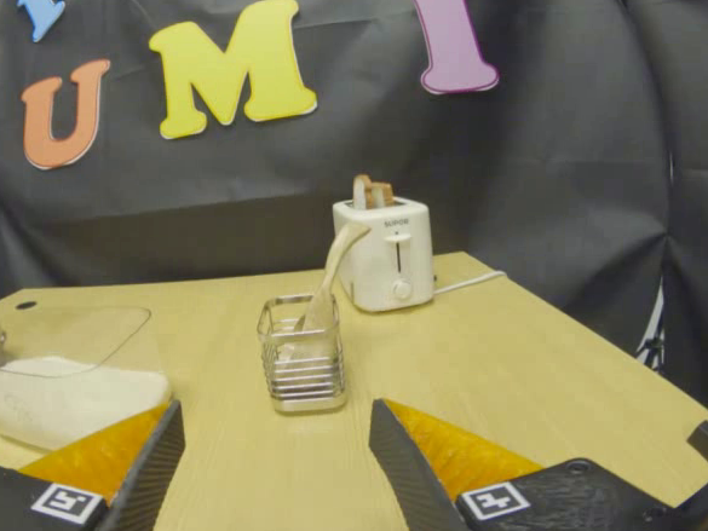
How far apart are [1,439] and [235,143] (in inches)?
28.89

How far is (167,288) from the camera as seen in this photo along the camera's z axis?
790 mm

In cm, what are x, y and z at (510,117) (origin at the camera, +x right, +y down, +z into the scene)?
(33.7, -32.9, 70.5)

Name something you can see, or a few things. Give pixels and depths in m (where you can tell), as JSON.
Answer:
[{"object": "wooden spoon", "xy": [331, 275], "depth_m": 0.418}, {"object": "wire chopstick holder", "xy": [301, 365]}, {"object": "white toaster", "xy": [385, 259], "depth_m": 0.555}, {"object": "bare wooden table", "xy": [276, 519], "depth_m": 0.229}]

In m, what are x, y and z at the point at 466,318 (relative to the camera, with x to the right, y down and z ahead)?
(0.165, 0.088, 0.545)

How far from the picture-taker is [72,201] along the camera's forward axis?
30.45 inches

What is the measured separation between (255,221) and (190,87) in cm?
37.4

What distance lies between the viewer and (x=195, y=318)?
2.039 feet

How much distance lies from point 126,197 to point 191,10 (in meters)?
0.541

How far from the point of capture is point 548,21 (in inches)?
23.96

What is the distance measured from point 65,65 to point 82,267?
0.648m

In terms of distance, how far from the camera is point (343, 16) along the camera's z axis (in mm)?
647

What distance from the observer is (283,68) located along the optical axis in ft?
2.261

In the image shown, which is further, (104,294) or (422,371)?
(104,294)

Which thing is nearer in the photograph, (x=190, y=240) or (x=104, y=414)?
(x=104, y=414)

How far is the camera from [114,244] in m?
0.810

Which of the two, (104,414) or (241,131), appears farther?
(241,131)

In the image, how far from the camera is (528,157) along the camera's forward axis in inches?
28.68
